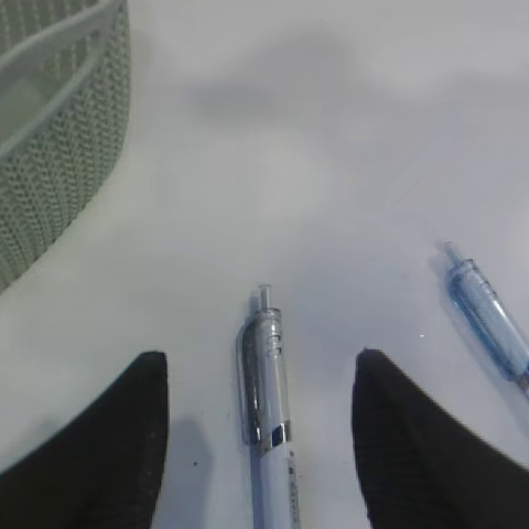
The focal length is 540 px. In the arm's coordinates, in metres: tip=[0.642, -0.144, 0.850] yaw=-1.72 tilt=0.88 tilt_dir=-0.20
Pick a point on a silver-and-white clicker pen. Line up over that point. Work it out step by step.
Silver-and-white clicker pen: at (267, 418)
Spot straight below the gripper: (243, 448)
Error right in the image ≈ 0.008 m
Error up in the image ≈ 0.008 m
Image right, in the arm's axes = (cos(yaw), sin(yaw)) = (cos(-1.72), sin(-1.72)) = (-0.149, -0.989)
Image up, in the arm's axes = (-sin(yaw), cos(yaw)) = (0.989, -0.149)
Move = error right × image right + error up × image up = 0.008 × (-0.149, -0.989) + 0.008 × (0.989, -0.149) = (0.007, -0.009) m
Target = tip + move = (0.642, -0.144) + (0.007, -0.009) = (0.649, -0.153) m
Length of the move = √(0.007² + (-0.009)²) = 0.011 m
Lined up already (within 0.02 m)? 0.011 < 0.02, so yes
